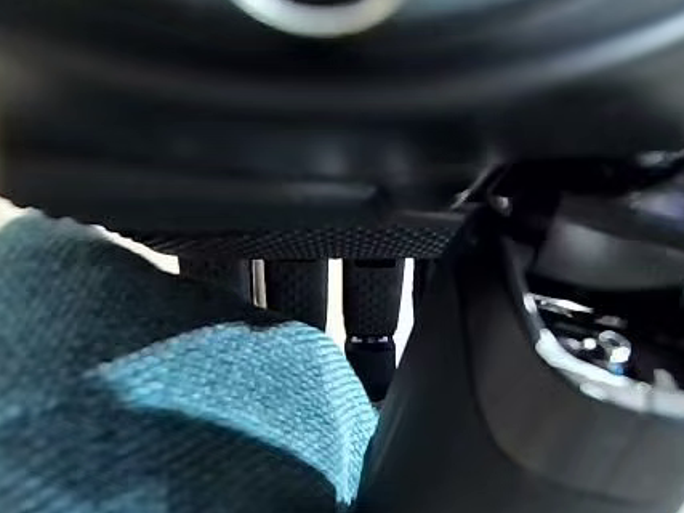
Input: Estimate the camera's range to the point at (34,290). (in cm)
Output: 8.6 centimetres
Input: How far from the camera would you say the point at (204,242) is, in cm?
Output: 8.2 centimetres
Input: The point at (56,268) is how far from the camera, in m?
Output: 0.089 metres
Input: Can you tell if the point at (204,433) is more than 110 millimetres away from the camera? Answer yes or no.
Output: no
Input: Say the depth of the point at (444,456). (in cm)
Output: 6.2 centimetres
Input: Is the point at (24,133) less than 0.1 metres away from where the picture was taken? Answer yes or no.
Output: yes
